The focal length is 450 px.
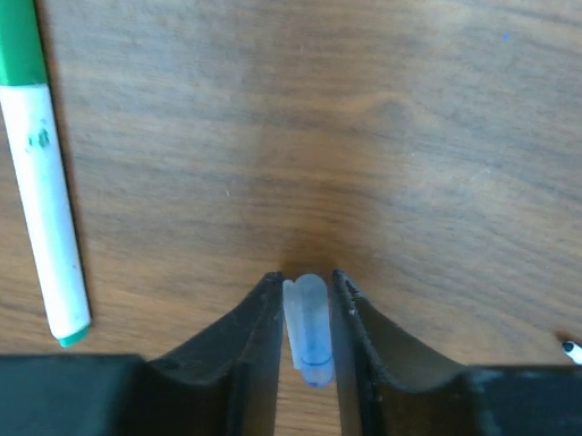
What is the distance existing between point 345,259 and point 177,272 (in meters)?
0.059

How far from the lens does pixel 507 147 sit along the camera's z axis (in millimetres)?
130

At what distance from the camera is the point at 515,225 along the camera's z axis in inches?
5.54

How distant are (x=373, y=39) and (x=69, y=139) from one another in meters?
0.096

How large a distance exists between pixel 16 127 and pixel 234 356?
0.100 metres

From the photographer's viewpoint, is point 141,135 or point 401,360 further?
point 141,135

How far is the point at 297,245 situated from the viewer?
0.492ft

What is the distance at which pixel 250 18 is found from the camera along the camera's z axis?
12.2cm

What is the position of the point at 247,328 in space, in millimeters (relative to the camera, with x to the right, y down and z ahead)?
(-9, 23, 93)

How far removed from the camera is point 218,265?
156mm

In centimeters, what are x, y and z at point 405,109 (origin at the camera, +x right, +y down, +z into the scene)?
(3.3, -3.1, 12.8)

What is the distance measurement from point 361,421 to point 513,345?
119 millimetres

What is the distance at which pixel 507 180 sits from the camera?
0.135m

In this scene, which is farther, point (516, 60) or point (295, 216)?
point (295, 216)

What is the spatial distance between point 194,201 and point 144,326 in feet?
0.190

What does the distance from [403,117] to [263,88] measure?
4.1 cm

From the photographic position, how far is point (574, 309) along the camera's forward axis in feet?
0.499

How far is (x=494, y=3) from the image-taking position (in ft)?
0.377

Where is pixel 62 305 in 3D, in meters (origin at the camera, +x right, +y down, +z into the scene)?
(-0.080, 0.031, 0.157)

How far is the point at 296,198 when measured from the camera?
0.143 metres

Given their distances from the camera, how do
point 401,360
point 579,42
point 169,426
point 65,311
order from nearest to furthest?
point 169,426 → point 401,360 → point 579,42 → point 65,311

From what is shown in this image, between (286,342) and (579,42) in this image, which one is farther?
(286,342)

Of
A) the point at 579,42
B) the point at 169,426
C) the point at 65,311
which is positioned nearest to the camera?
the point at 169,426
